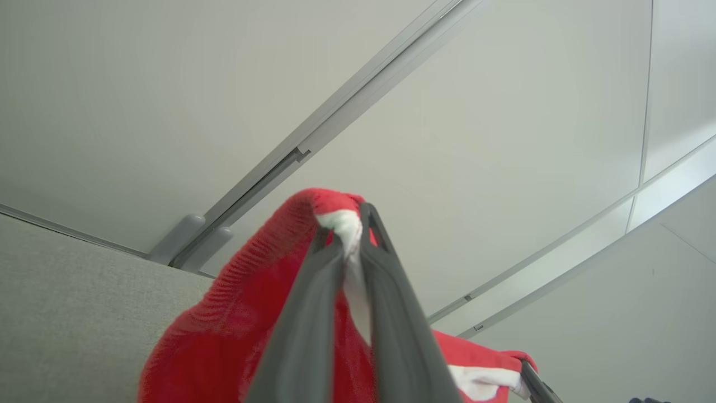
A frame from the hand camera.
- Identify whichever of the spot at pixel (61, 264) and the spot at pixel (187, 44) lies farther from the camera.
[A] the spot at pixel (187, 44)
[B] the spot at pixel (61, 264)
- [A]
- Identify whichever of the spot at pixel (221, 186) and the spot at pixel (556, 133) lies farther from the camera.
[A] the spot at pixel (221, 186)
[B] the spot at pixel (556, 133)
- [B]
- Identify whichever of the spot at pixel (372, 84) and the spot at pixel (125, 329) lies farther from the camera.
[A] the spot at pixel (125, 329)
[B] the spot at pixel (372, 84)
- [B]
